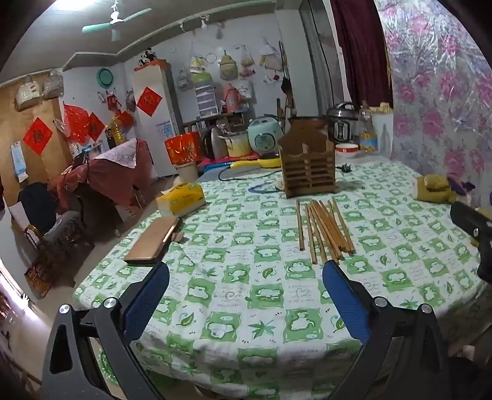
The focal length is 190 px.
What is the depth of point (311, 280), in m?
0.24
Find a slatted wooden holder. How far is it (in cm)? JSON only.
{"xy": [306, 152], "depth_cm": 46.7}
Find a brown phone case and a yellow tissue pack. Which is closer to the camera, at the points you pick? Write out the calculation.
Brown phone case: at (146, 250), depth ≈ 33.4 cm
Yellow tissue pack: at (183, 199), depth ≈ 48.9 cm
Comparison: 33.4 < 48.9
Closer: brown phone case
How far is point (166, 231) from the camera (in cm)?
39.0
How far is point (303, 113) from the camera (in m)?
2.15
